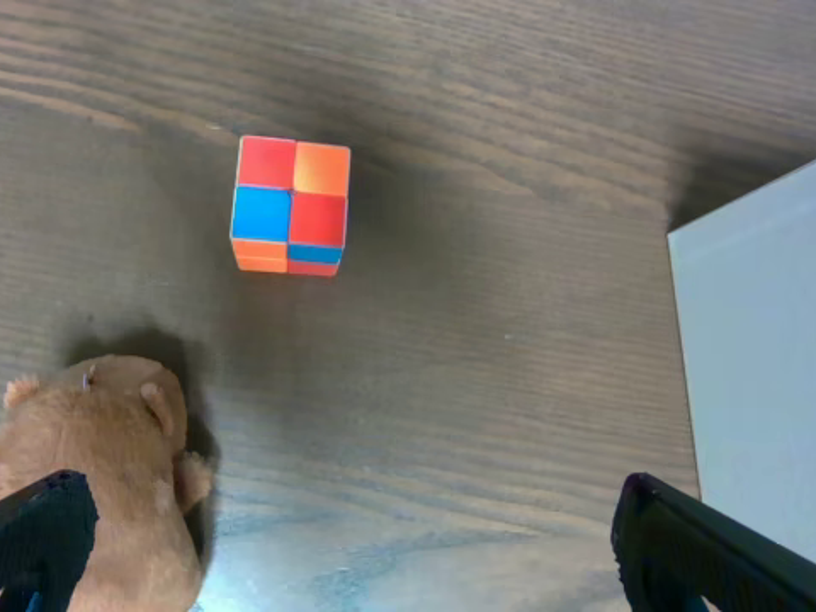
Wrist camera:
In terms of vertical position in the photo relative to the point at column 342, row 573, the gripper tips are further up.
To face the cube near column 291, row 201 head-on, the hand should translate 2 cm left and 1 cm up.
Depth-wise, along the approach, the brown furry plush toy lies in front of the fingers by 8 cm.
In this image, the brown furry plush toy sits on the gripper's left.
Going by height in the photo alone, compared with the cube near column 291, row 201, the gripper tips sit lower.
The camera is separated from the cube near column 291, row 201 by 24 cm.
